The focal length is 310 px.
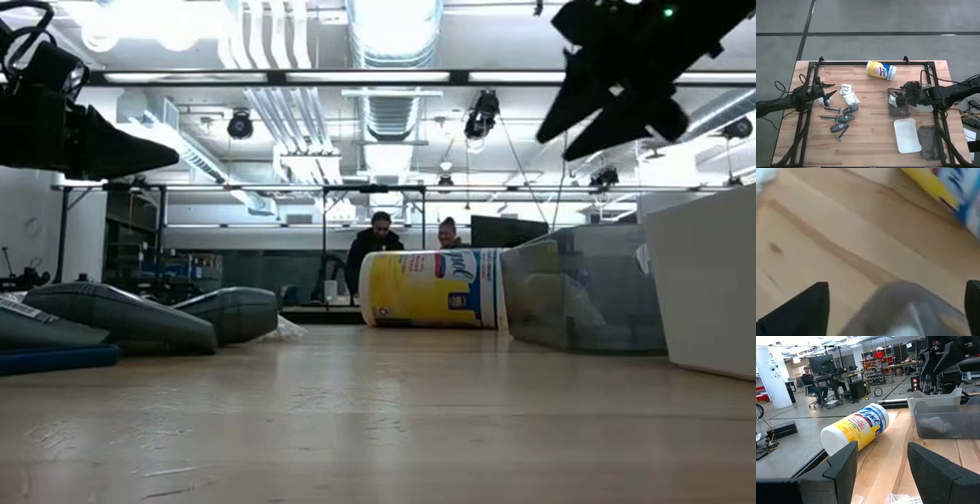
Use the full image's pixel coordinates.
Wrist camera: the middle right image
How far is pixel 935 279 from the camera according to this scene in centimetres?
31.3

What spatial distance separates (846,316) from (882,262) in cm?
6.8

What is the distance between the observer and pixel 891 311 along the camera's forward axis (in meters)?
0.229

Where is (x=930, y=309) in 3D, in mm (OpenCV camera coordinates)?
(45, 41, 222)

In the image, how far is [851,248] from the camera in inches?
13.60

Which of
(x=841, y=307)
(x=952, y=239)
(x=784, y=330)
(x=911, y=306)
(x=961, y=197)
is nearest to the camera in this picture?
(x=784, y=330)

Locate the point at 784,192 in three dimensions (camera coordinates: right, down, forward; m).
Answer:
(-0.111, -0.079, 0.410)

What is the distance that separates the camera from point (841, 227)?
1.193 ft

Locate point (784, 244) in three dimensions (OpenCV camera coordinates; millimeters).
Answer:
(-97, -9, 362)

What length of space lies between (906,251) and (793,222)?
143 millimetres

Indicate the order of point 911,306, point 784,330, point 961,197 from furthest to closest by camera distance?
1. point 961,197
2. point 911,306
3. point 784,330

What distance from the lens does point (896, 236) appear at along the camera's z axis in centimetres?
34.6

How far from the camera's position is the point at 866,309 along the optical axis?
216 mm

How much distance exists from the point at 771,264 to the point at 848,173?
159 millimetres

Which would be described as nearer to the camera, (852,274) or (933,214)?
(852,274)

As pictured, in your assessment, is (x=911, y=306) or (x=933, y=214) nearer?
(x=911, y=306)

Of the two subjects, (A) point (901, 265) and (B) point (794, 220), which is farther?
(B) point (794, 220)

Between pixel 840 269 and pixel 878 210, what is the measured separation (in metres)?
0.089

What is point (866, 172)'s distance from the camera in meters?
0.410

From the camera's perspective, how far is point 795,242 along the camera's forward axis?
361mm

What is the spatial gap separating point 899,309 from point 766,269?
0.592 feet

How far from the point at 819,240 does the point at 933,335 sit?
18.1 centimetres

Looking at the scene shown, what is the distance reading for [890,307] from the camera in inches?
8.92
